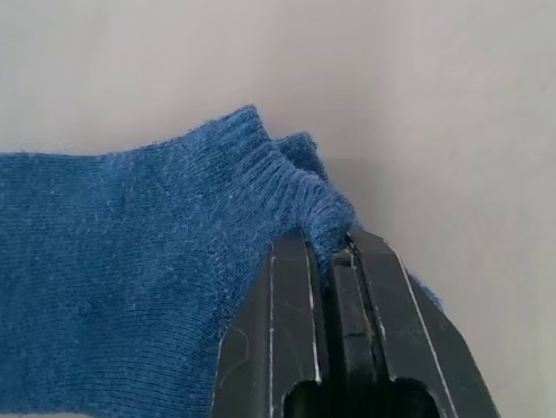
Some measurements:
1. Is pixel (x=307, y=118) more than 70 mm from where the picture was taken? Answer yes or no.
yes
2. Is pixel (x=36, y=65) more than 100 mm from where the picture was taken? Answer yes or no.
yes
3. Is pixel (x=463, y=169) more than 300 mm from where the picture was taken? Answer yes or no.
no
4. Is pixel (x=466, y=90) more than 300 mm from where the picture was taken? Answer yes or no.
no
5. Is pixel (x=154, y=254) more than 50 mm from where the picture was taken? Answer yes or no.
yes
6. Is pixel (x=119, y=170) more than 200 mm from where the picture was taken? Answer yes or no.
no
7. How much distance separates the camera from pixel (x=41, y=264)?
119 mm
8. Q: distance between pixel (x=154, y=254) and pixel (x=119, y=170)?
27 mm
